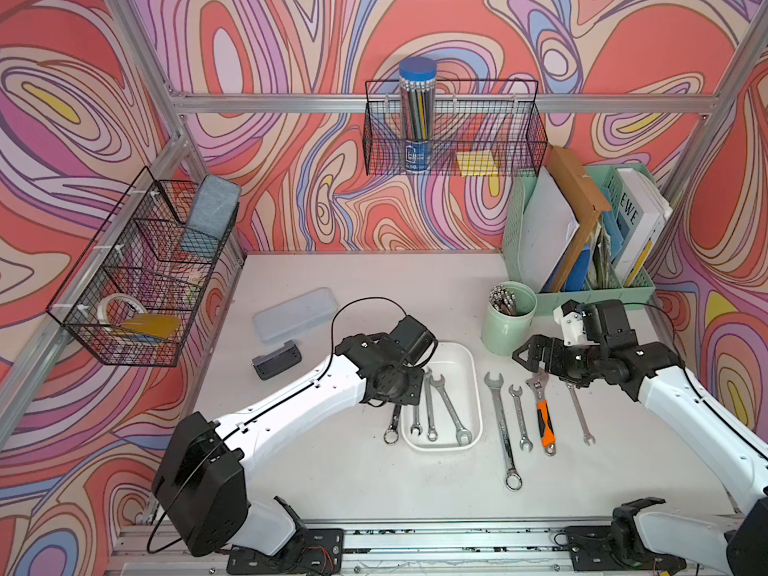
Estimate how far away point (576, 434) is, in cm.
89.7
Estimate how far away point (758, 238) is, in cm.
82.6
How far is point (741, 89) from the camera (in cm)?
87.2
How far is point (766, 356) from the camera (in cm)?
80.0
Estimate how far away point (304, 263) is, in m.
1.26
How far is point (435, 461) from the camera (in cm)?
85.5
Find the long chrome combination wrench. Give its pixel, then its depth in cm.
(513, 480), 82.9 cm
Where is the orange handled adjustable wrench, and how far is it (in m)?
(544, 420), 0.897 m
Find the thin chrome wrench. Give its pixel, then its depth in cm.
(587, 437), 88.1 cm
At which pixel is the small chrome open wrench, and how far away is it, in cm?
(526, 442), 87.8 cm
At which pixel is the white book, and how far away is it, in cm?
(644, 213), 93.7 cm
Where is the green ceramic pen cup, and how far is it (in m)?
(507, 323), 0.936 m
